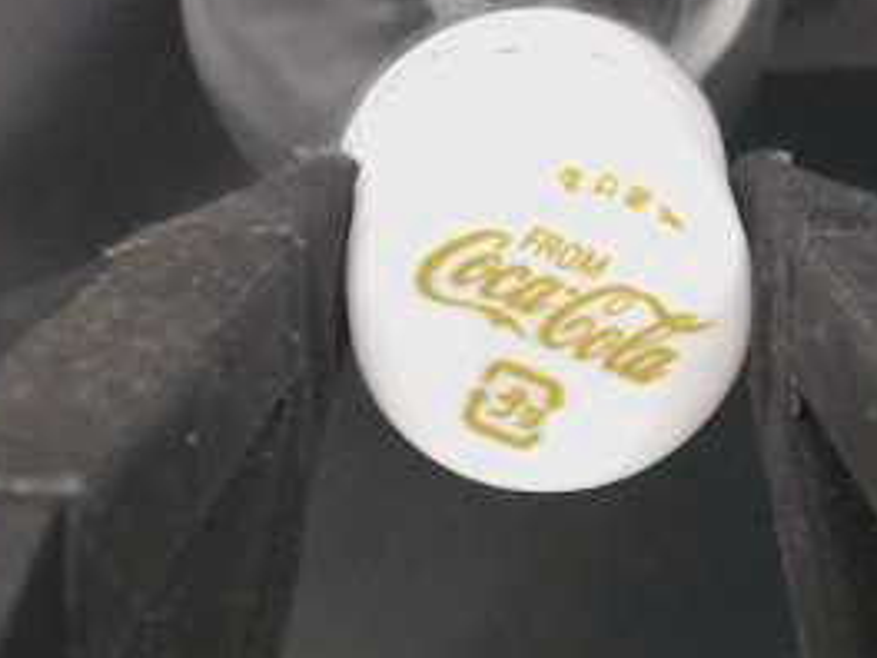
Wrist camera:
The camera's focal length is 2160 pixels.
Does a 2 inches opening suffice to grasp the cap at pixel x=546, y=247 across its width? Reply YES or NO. YES
